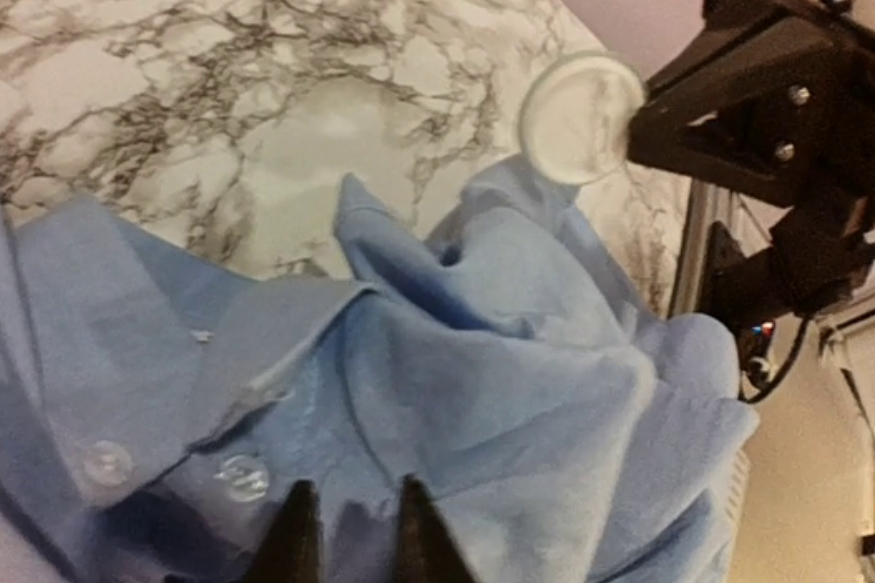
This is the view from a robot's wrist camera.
How much lateral travel brings the tool tip in line with the shirt near (87, 412)? Answer in inches. Digits only. Count right as positive.
-2.6
how much further does the gripper need to advance to be level with the shirt near (87, 412)
Answer in inches. Digits only.
1.0
